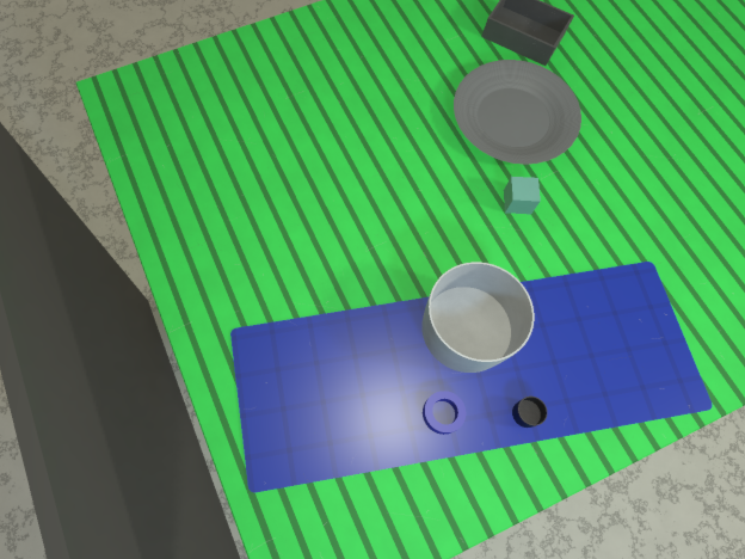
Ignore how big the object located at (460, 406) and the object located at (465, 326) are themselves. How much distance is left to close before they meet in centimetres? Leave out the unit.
3.2
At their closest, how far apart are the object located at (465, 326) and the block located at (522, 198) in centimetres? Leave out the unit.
13.1
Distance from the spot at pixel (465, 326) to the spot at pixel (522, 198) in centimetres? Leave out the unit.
20.3
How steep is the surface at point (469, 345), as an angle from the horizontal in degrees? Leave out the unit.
0
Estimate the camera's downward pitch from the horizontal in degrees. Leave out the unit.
68
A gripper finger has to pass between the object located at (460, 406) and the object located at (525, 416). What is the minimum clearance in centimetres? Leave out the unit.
6.3
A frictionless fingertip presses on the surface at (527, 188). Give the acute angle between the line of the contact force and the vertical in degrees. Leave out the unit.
0
